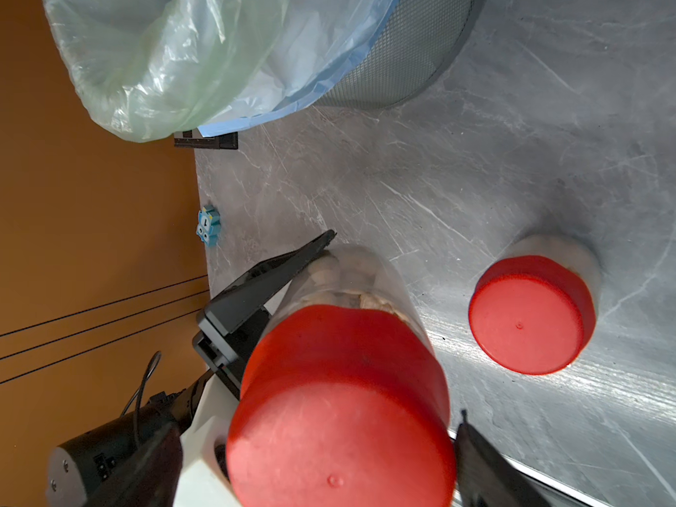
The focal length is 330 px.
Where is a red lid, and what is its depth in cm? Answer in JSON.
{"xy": [530, 313], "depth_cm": 20.7}
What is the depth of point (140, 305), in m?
0.668
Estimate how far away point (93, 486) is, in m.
0.180
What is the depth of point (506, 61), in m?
0.299
